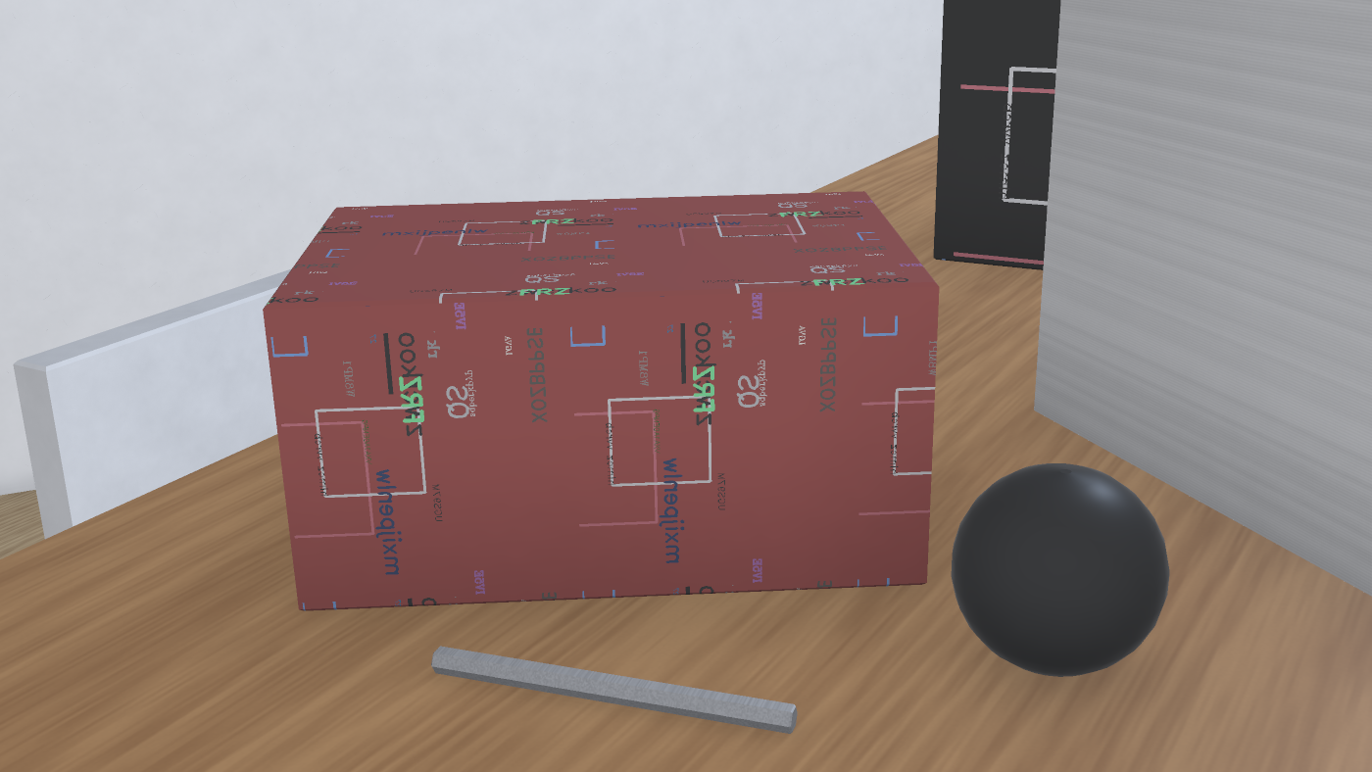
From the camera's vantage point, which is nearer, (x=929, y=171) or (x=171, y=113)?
(x=929, y=171)

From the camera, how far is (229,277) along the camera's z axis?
2.606m

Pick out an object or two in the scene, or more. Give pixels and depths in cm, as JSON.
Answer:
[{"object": "ball", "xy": [1059, 569], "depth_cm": 26.2}]

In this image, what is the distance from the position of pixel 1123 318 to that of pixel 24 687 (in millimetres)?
262

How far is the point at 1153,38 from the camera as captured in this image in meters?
0.347

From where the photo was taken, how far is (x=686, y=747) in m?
0.263

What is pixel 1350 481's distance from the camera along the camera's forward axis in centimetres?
31.1

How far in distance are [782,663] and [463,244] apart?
0.117 metres

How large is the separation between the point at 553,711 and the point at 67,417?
1.473m

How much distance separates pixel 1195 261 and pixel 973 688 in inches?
4.93

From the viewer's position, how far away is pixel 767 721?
266 mm

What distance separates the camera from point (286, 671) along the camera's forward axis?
290mm

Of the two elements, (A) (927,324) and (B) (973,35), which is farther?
(B) (973,35)

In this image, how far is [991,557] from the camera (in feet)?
0.883

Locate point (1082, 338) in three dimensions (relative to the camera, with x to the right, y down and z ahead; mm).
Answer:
(103, -12, 389)

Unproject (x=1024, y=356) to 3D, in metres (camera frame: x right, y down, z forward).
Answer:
(0.104, -0.009, 0.458)

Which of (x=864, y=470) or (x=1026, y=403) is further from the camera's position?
(x=1026, y=403)

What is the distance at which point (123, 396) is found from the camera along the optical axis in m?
1.663
